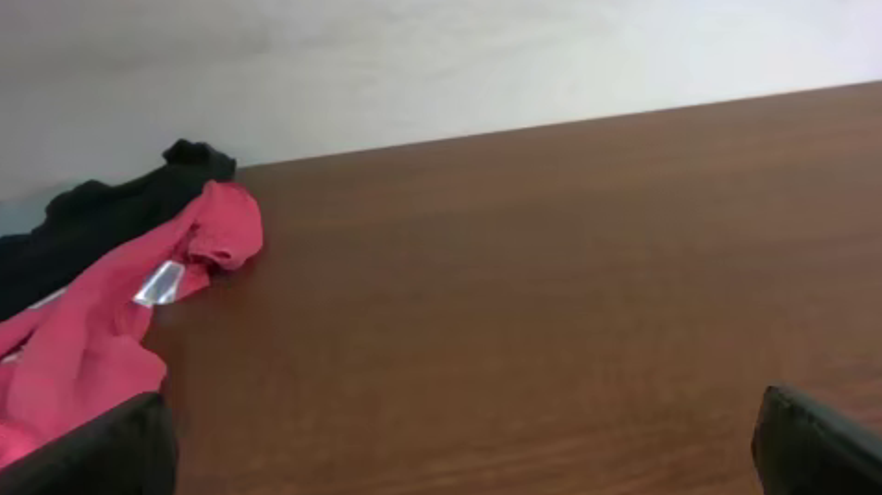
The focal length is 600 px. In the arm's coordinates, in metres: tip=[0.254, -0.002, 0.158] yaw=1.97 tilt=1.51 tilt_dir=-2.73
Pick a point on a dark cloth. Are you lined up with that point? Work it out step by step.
Dark cloth: at (26, 265)
Spot straight below the gripper: below the picture
Offset right in the picture ≈ -0.324 m
Offset up in the picture ≈ 0.271 m
Picture right, in the arm's axes = (cos(yaw), sin(yaw)) = (cos(1.97), sin(1.97)) = (-0.389, 0.921)
Picture up, in the arm's axes = (-sin(yaw), cos(yaw)) = (-0.921, -0.389)
Move = offset right × picture right + offset up × picture up = -0.324 × (-0.389, 0.921) + 0.271 × (-0.921, -0.389) = (-0.124, -0.404) m
Goal = tip + move = (0.254, -0.002) + (-0.124, -0.404) = (0.130, -0.406) m
Length of the move = √((-0.124)² + (-0.404)²) = 0.423 m
Lined up (within 0.02 m)? 0.423 ≥ 0.02, so no
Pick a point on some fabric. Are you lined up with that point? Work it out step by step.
Fabric: at (26, 392)
Spot straight below the gripper: below the picture
Offset right in the picture ≈ -0.202 m
Offset up in the picture ≈ 0.117 m
Picture right, in the arm's axes = (cos(yaw), sin(yaw)) = (cos(1.97), sin(1.97)) = (-0.389, 0.921)
Picture up, in the arm's axes = (-sin(yaw), cos(yaw)) = (-0.921, -0.389)
Move = offset right × picture right + offset up × picture up = -0.202 × (-0.389, 0.921) + 0.117 × (-0.921, -0.389) = (-0.029, -0.232) m
Goal = tip + move = (0.254, -0.002) + (-0.029, -0.232) = (0.225, -0.234) m
Length of the move = √((-0.029)² + (-0.232)²) = 0.234 m
Lined up (within 0.02 m)? 0.234 ≥ 0.02, so no
